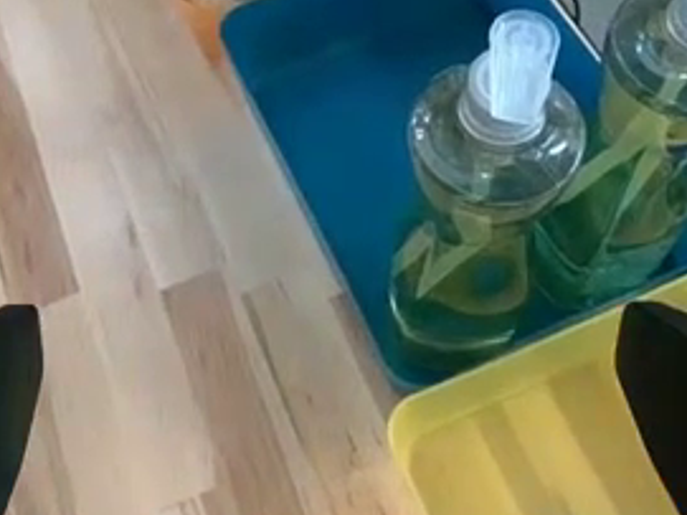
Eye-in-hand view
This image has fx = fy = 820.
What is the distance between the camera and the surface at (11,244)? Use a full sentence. The range from the camera to the surface at (11,244) is 49.6cm.
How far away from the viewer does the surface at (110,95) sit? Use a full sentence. The photo places the surface at (110,95) at a depth of 54.1cm.
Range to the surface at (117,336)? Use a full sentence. From where the picture was taken, the surface at (117,336) is about 47.2cm away.
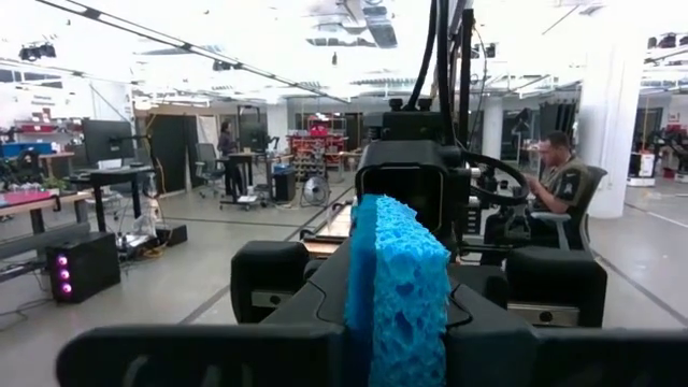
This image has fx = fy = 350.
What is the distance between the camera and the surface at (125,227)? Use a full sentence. The range from the camera to the surface at (125,227) is 395.0cm.
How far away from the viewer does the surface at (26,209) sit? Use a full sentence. The photo places the surface at (26,209) at a depth of 270.3cm.
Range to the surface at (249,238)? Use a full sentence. From where the picture was taken, the surface at (249,238) is about 439.4cm away.
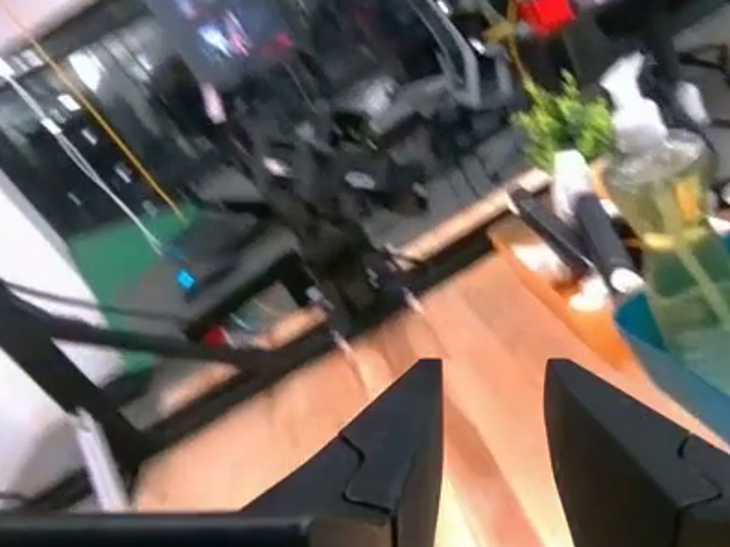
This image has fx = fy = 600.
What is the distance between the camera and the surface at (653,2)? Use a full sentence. The range from the camera to the surface at (653,2) is 255.8cm.
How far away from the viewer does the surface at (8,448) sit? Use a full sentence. The photo places the surface at (8,448) at a depth of 348.8cm.
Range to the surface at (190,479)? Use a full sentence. From where the picture was taken, the surface at (190,479) is about 71.9cm away.
